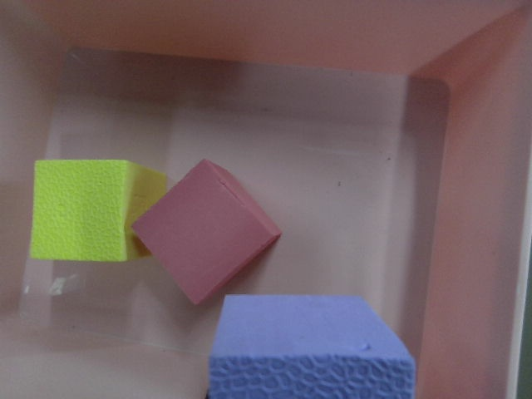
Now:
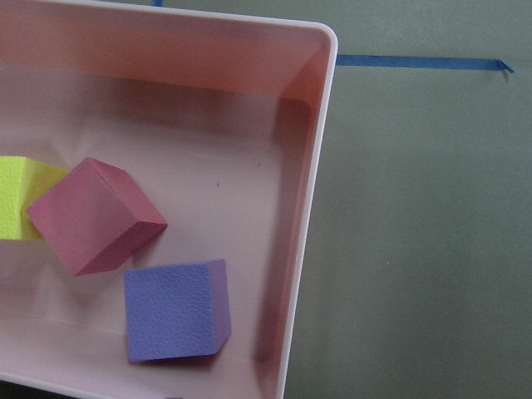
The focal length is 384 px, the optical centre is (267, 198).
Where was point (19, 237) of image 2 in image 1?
[125, 258]
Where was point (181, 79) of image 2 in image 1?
[291, 58]
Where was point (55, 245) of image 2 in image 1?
[171, 267]
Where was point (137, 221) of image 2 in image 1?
[271, 236]
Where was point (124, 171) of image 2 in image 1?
[228, 171]
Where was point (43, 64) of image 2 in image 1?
[120, 46]
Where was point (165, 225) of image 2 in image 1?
[279, 235]
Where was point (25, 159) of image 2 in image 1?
[126, 162]
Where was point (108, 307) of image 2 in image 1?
[216, 331]
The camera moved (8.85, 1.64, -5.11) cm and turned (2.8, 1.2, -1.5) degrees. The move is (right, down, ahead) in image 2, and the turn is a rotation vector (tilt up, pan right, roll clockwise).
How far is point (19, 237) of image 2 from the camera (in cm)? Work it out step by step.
In image 1: (125, 258)
Lens distortion: small
Corrected for the turn = (125, 258) rotated by (-2.8, -1.2, 1.5) degrees = (113, 274)
Disparity in x = 113 - 19 = 94 px
Pixels from centre = 113 - 267 = -154 px
Depth = (focal length * move right - pixels from centre * move ahead) / disparity = (384 * 8.85 - (-154) * (-5.11)) / 94 = (3398.4 - 786.94) / 94 = 2611.46 / 94 = 27.8 cm
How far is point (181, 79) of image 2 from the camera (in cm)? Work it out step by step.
In image 1: (291, 58)
Lens distortion: small
Corrected for the turn = (291, 58) rotated by (-2.8, -1.2, 1.5) degrees = (286, 80)
Disparity in x = 286 - 181 = 105 px
Pixels from centre = 286 - 267 = 19 px
Depth = (focal length * move right - pixels from centre * move ahead) / disparity = (384 * 8.85 - 19 * (-5.11)) / 105 = (3398.4 - (-97.09)) / 105 = 3495.49 / 105 = 33.3 cm
